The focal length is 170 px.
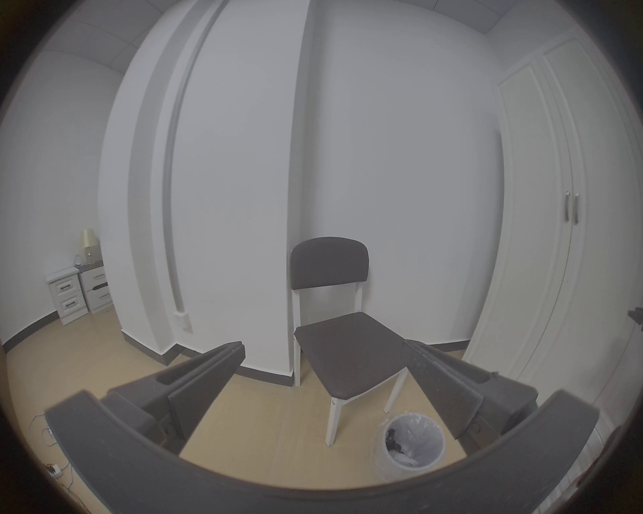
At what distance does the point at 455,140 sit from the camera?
719 mm

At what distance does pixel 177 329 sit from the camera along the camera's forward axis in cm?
82.3

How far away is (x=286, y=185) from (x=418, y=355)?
63.8 cm

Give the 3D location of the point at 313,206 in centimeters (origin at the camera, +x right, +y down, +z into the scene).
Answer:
(-4.1, -27.0, 88.4)

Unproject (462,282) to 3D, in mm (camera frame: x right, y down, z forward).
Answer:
(904, 159, 909)

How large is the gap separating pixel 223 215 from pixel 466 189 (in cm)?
127.5

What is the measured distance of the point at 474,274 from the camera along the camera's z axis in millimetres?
889

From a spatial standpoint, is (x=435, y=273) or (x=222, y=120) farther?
(x=435, y=273)

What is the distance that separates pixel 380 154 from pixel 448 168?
0.41 meters

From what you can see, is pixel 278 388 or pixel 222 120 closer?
pixel 222 120

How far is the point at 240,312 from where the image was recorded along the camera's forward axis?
73.8 cm

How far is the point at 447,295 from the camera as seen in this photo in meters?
0.94

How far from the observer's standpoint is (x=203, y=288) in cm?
73.4

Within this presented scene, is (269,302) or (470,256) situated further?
(470,256)

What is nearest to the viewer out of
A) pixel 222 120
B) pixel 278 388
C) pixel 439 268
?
pixel 222 120

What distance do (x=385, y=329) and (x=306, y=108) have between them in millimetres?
1182

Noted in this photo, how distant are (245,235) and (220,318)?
17.87 inches

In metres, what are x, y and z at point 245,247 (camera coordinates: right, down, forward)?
(-0.305, -0.040, 0.666)

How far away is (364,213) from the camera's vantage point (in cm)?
87.3

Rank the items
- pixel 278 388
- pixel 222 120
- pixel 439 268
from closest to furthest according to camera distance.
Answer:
pixel 222 120 → pixel 278 388 → pixel 439 268

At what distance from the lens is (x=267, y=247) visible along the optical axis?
65.7cm

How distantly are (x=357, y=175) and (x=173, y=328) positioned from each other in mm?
1409

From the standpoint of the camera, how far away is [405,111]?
71.6cm
